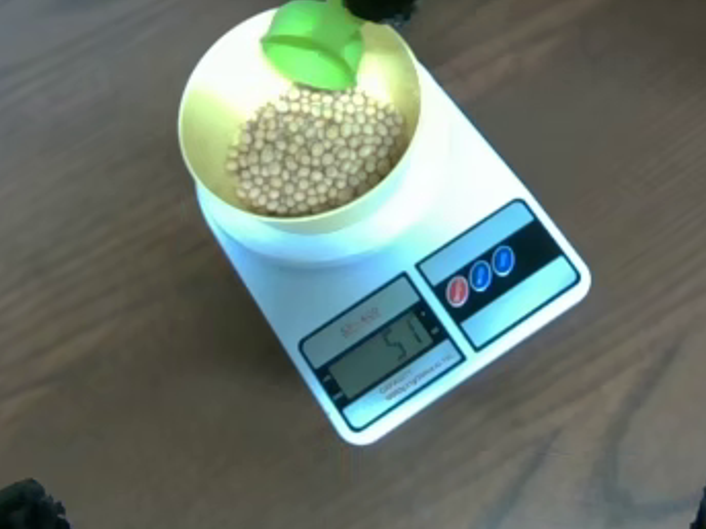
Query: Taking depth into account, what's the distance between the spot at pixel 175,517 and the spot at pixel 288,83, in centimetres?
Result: Roughly 23.5 cm.
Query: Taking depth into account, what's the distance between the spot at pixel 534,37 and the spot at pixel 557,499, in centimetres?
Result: Roughly 27.2 cm.
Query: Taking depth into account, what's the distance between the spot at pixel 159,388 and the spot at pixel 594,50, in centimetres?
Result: Roughly 32.1 cm.
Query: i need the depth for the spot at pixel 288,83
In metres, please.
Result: Roughly 0.364 m.
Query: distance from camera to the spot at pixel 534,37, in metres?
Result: Roughly 0.411 m.
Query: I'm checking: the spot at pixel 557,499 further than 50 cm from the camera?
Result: No.
